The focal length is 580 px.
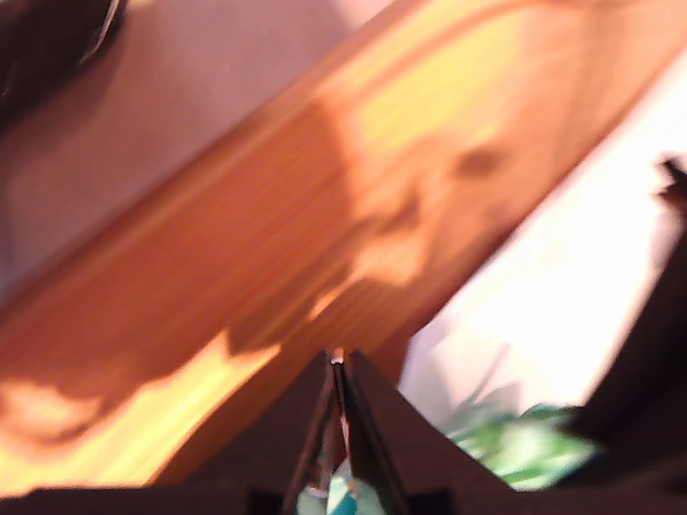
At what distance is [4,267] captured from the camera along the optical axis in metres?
0.149

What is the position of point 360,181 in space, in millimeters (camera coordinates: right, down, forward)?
(5, -24, 188)

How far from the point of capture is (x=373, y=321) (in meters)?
0.205

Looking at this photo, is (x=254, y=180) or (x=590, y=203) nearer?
(x=254, y=180)

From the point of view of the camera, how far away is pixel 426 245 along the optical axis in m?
0.207

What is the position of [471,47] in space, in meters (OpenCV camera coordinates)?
(0.043, -0.070, 0.196)

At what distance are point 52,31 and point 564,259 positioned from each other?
198 millimetres

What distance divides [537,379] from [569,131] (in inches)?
4.09

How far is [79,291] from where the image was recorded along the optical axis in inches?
6.14

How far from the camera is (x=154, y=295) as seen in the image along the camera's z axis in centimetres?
16.5

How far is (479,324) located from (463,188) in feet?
0.180

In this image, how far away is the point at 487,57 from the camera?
200 millimetres

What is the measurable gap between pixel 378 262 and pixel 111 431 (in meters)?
0.097

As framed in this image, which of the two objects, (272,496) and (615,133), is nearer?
(272,496)

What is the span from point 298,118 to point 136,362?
0.280ft

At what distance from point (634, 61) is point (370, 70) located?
0.121 m

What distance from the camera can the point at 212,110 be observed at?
162 millimetres

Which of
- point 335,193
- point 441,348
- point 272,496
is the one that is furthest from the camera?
point 441,348

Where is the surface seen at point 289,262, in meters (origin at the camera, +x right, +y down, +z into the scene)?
(-0.017, 0.001, 0.183)

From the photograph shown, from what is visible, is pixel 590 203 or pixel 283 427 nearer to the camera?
pixel 283 427

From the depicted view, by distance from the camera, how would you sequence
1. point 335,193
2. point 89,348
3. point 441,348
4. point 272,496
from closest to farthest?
point 272,496 → point 89,348 → point 335,193 → point 441,348

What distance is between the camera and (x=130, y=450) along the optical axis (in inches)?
6.86

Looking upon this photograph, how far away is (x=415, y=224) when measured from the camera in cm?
20.3
